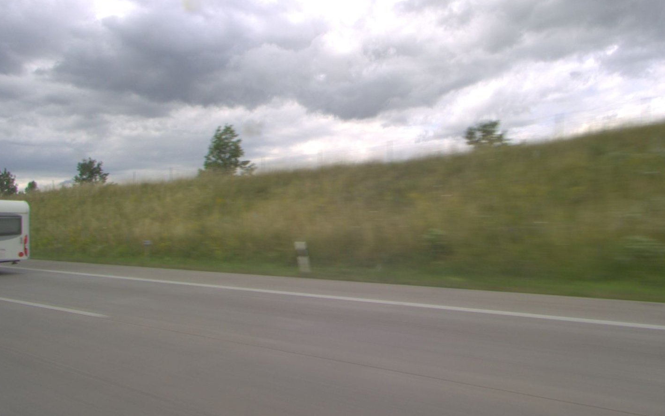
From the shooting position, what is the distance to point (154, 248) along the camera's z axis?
25314 millimetres

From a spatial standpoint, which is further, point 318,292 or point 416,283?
point 416,283

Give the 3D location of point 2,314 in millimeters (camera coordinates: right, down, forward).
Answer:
(-5797, 1818, 8457)

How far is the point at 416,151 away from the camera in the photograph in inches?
1021

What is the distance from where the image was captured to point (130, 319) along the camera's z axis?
7.88 metres

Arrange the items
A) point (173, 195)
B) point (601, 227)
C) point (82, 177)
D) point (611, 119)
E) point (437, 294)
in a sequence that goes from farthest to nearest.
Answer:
point (82, 177), point (173, 195), point (611, 119), point (601, 227), point (437, 294)

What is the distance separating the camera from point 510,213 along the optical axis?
1734 cm

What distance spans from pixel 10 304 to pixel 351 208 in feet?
44.0

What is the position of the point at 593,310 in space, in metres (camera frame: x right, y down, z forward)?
(4.83, 1.82, 8.13)

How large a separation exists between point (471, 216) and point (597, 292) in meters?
7.45

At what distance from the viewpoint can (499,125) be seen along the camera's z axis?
31.1 m

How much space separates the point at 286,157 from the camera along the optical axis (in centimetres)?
3220

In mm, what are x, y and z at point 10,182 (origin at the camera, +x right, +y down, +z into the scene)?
(-49507, -3688, 74626)

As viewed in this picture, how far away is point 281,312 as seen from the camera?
8.28 m

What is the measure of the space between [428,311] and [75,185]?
158ft

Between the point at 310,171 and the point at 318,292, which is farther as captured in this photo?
the point at 310,171

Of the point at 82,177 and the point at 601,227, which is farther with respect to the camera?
the point at 82,177

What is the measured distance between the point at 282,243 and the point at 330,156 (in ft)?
34.0

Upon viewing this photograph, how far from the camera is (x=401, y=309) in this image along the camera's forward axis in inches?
333

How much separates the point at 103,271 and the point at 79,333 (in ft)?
35.6

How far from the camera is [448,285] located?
456 inches

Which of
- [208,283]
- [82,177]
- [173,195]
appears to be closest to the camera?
[208,283]

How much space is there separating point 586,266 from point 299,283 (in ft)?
27.2
